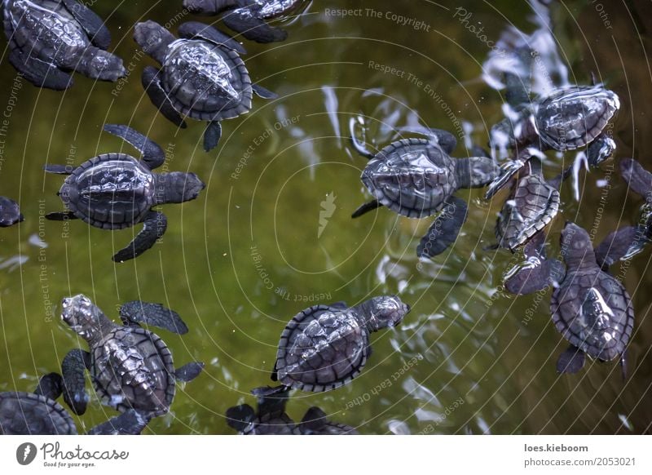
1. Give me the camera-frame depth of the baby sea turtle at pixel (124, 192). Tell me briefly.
Approximately 32.3 cm.
